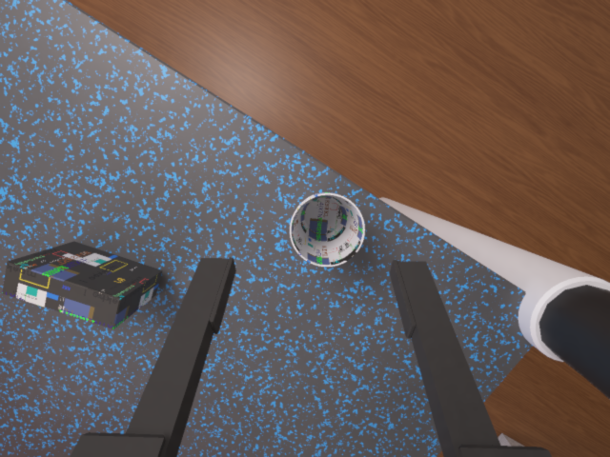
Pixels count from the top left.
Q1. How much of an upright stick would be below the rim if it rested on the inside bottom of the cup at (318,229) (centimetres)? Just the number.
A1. 7.1

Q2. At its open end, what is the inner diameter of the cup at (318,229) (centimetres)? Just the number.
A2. 5.3

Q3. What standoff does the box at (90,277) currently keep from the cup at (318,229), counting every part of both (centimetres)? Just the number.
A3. 14.5

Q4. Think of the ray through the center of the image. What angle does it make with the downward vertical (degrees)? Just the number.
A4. 11

